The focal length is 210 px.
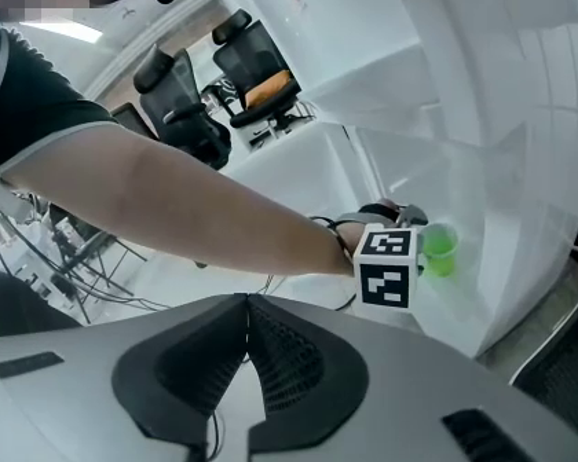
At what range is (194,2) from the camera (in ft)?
5.493

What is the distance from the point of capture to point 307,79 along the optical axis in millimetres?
262

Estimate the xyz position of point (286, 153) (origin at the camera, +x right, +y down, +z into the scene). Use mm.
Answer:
(-1, -138, 354)

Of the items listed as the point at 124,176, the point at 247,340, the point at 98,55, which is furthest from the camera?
the point at 98,55

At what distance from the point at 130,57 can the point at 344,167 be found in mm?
3937

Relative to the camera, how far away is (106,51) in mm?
1590

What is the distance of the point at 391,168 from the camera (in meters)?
0.360

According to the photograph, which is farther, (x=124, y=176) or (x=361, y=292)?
(x=361, y=292)

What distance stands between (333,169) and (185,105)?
1002 mm

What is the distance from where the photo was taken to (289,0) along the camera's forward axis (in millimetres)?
158

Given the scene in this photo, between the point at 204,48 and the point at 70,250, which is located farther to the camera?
the point at 204,48

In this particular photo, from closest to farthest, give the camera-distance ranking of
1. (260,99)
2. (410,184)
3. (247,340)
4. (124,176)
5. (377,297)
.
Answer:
1. (247,340)
2. (124,176)
3. (377,297)
4. (410,184)
5. (260,99)

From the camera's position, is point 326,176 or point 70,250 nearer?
point 326,176

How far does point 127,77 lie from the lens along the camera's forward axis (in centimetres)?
222.7

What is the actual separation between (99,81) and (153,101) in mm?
2860

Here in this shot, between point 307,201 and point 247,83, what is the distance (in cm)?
135.5

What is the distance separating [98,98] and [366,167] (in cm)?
455.6

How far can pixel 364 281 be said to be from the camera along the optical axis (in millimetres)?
245

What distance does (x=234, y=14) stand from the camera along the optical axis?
986 mm

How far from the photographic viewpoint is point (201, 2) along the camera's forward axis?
174.2cm

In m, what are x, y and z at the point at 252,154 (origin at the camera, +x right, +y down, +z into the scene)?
(-0.067, -0.143, 0.367)

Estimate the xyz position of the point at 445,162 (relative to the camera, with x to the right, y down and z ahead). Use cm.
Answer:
(31.0, -11.9, 35.6)

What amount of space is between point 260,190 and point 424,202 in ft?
1.101
